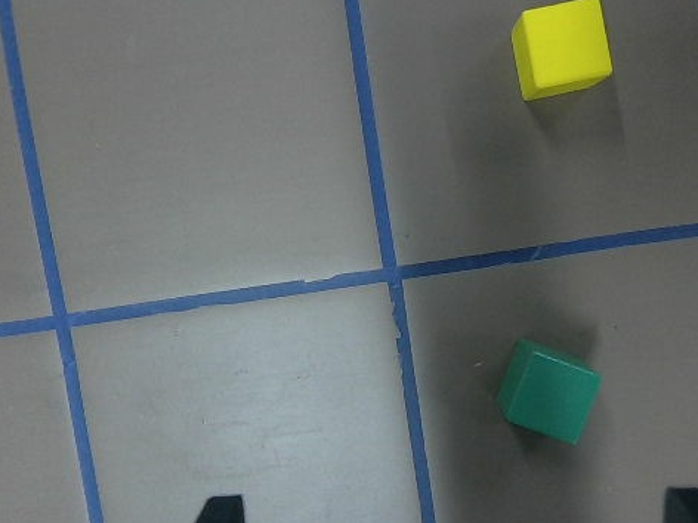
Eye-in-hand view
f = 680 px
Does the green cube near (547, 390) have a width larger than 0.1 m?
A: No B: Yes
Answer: A
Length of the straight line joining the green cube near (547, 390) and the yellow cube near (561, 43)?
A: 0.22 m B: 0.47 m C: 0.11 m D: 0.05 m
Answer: A
